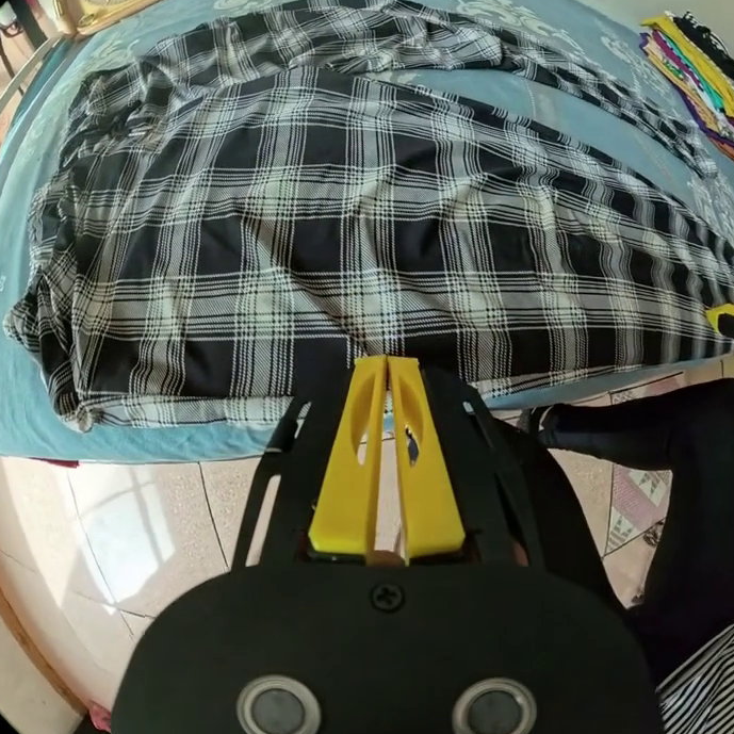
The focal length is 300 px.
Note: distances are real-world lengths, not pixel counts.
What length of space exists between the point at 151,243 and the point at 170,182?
2.85 inches

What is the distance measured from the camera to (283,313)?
23.9cm

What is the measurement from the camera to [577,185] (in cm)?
26.9

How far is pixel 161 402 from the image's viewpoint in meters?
0.222

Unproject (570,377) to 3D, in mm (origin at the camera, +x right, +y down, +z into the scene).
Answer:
(185, 9, 234)

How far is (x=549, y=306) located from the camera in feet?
0.797

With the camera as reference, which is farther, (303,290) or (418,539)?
(303,290)

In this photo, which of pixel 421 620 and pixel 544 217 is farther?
pixel 544 217

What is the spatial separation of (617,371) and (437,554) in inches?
11.79

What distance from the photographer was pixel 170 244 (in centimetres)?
24.2

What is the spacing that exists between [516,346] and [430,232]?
0.127m

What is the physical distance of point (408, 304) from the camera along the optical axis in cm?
23.9

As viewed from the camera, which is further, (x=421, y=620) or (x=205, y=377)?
(x=205, y=377)

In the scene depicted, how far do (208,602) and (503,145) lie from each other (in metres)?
0.421

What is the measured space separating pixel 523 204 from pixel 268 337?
286mm

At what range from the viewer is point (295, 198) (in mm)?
253

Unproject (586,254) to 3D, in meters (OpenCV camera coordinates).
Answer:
(0.236, -0.125, 0.257)

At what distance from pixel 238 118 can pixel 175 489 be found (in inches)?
42.11

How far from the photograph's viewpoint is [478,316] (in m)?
0.238

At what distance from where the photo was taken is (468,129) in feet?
0.895

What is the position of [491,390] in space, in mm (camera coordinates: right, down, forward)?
(101, 19, 230)
